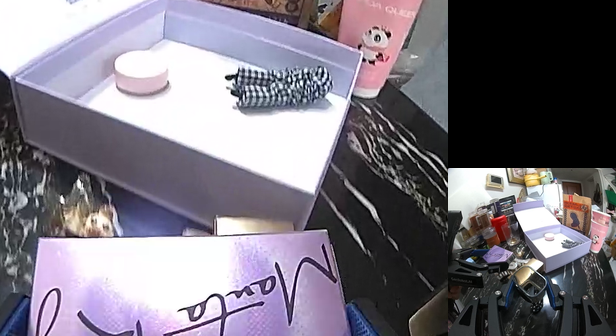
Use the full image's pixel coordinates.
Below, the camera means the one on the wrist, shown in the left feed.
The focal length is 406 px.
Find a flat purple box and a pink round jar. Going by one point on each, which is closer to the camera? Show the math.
Flat purple box: pixel (188, 321), depth: about 10.2 cm
Pink round jar: pixel (141, 73), depth: about 34.8 cm
Compare the depths: 10.2 < 34.8
Answer: flat purple box
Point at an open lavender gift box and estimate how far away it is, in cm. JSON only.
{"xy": [188, 162], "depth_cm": 23.8}
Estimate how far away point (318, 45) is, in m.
0.37
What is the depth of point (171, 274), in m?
0.11
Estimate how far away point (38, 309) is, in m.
0.10
